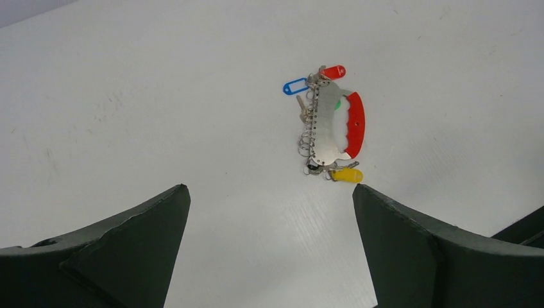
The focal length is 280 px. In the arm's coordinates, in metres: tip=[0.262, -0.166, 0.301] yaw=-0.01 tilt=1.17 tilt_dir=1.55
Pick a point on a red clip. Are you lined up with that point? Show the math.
Red clip: at (335, 72)
Where the gripper would land if lowered vertically: (271, 223)
Error right in the picture: about 0.108 m
Error up in the picture: about 0.258 m
Picture right, in the arm's axes = (cos(yaw), sin(yaw)) = (cos(-0.01), sin(-0.01)) = (1.000, -0.010)
Picture up, in the arm's axes = (-sin(yaw), cos(yaw)) = (0.010, 1.000)
Move = error right * picture right + error up * picture up = 0.108 * (1.000, -0.010) + 0.258 * (0.010, 1.000) = (0.111, 0.257) m
Goal = tip + move = (0.262, -0.166) + (0.111, 0.257) = (0.373, 0.091) m
Distance to move = sqrt(0.111^2 + 0.257^2) = 0.280 m
Lined up (within 0.02 m)? 0.280 >= 0.02, so no
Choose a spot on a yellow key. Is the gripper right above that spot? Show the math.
Yellow key: at (348, 174)
Where the gripper would land if lowered vertically: (271, 223)
Error right in the picture: about 0.119 m
Error up in the picture: about 0.074 m
Picture right, in the arm's axes = (cos(yaw), sin(yaw)) = (cos(-0.01), sin(-0.01)) = (1.000, -0.010)
Picture up, in the arm's axes = (-sin(yaw), cos(yaw)) = (0.010, 1.000)
Move = error right * picture right + error up * picture up = 0.119 * (1.000, -0.010) + 0.074 * (0.010, 1.000) = (0.120, 0.073) m
Goal = tip + move = (0.262, -0.166) + (0.120, 0.073) = (0.382, -0.093) m
Distance to move = sqrt(0.120^2 + 0.073^2) = 0.140 m
Lined up (within 0.02 m)? 0.140 >= 0.02, so no
